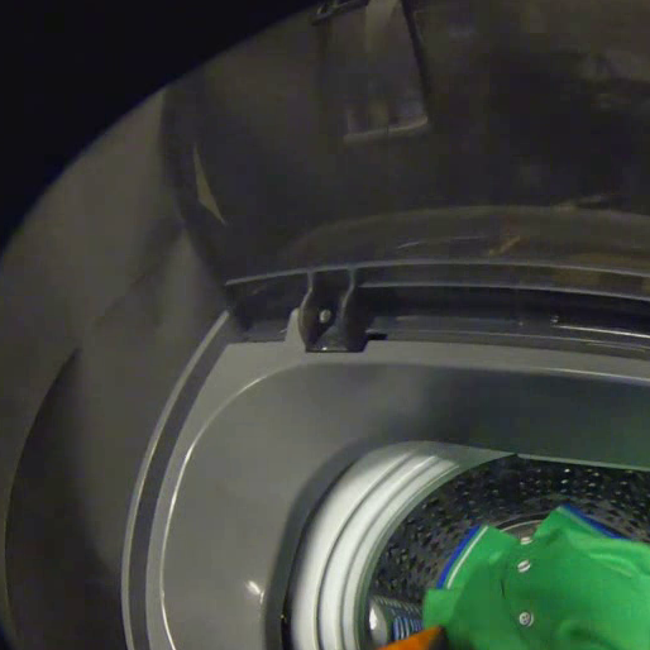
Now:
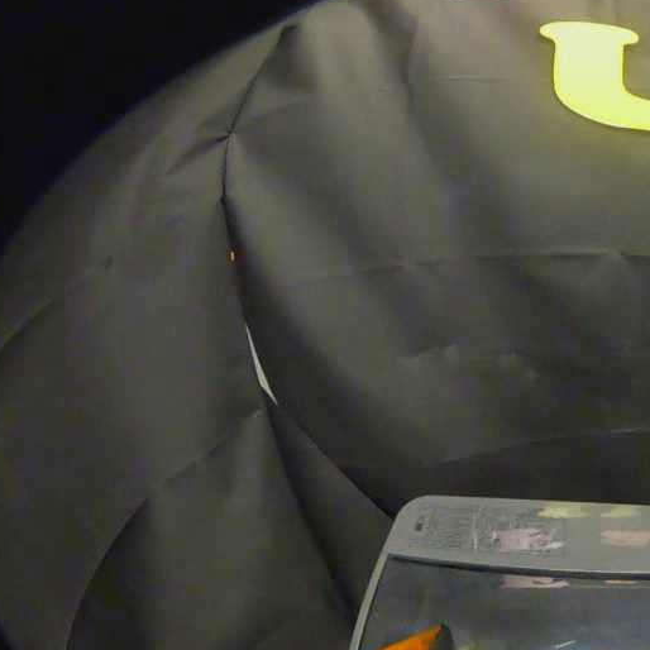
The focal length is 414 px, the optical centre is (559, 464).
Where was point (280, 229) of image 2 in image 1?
out of view
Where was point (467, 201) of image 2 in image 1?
out of view
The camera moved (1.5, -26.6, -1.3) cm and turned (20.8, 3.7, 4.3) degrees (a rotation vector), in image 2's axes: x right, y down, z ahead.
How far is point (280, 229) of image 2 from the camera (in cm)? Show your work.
Match in image 1: out of view, so can't triangulate
Estimated depth ≈ 28.6 cm
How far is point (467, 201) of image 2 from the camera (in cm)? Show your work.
Match in image 1: out of view, so can't triangulate
Estimated depth ≈ 33.9 cm
